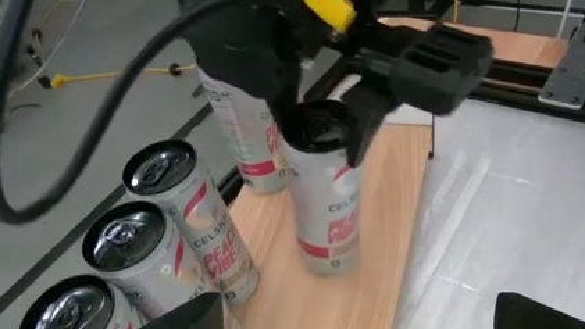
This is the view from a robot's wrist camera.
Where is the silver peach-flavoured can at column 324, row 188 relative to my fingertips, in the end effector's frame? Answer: Left 0.1 in, down 1.0 in, forward 8.5 in.
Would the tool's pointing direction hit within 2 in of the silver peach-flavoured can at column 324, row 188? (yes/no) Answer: Yes.
